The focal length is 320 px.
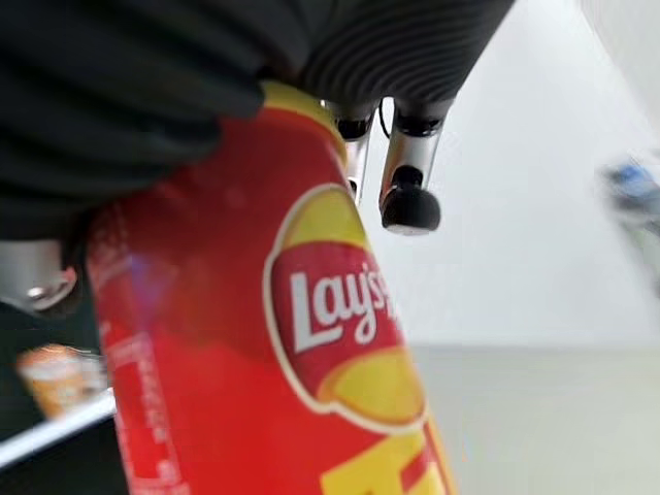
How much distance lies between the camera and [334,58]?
7.3cm

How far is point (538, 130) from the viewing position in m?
0.664

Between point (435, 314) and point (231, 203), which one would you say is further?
point (435, 314)

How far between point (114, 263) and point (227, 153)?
0.037 metres

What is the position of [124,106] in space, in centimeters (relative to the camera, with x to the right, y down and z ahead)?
(-2.9, -2.4, 5.1)

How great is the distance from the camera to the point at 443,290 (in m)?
0.547

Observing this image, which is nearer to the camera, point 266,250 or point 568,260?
point 266,250

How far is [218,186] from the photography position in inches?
2.93

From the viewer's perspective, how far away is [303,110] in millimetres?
81

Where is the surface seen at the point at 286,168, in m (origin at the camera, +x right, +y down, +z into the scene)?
(-0.007, -0.023, 0.078)

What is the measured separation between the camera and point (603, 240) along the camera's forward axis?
60.3 cm

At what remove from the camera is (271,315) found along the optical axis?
71mm

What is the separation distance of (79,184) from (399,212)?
0.093 meters

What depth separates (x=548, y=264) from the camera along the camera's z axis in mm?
576

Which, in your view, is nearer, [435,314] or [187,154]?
[187,154]

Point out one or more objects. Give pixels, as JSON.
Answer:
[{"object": "red can", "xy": [268, 352]}]

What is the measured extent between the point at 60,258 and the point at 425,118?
4.22 inches
